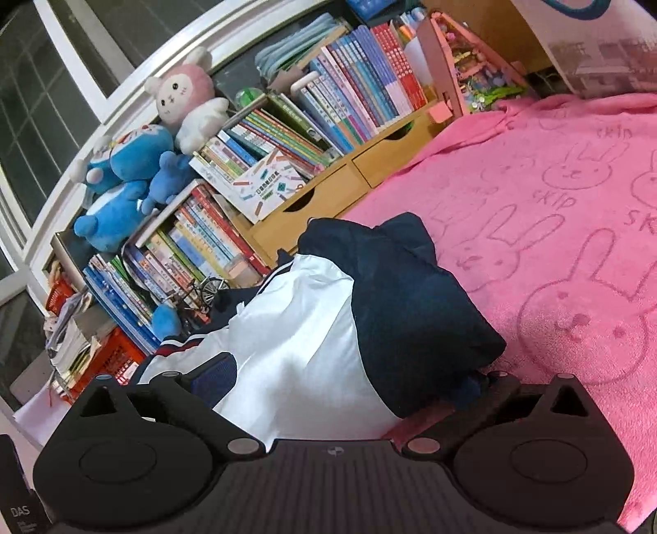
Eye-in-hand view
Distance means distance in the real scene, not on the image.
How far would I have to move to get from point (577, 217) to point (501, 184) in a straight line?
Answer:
The vector from point (577, 217) to point (501, 184) has a length of 4.8 in.
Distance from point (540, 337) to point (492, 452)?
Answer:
A string stretched from point (492, 452) to point (540, 337) would measure 3.9 in.
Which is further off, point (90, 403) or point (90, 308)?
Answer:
In terms of distance to the camera, between point (90, 403) and point (90, 308) the larger belongs to point (90, 308).
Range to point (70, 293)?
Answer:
Point (70, 293) is at a depth of 21.7 in.
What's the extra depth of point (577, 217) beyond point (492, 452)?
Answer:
From the viewpoint, point (577, 217) is farther than point (492, 452) by approximately 4.2 in.
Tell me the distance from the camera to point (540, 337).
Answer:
Measured from the camera, point (540, 337) is 4.8 in away.
